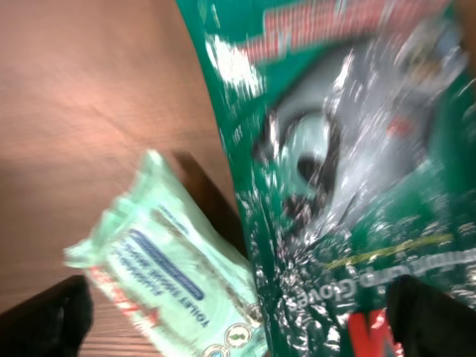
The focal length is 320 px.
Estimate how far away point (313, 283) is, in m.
0.166
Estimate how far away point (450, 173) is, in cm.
15.7
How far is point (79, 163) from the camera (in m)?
0.203
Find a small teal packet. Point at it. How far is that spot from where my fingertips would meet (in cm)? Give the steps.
Where the fingertips would meet: at (240, 292), depth ~ 9.5 cm
Small teal packet: at (171, 273), depth ~ 16.3 cm
Forward = object depth - fingertip depth = 16.3 - 9.5 = 6.8 cm
Right of the fingertips ~ -3.6 cm
Down from the fingertips ~ 1.4 cm
Straight-line distance = sqrt(forward**2 + right**2 + down**2) = sqrt(6.8**2 + (-3.6)**2 + 1.4**2) = 7.8 cm
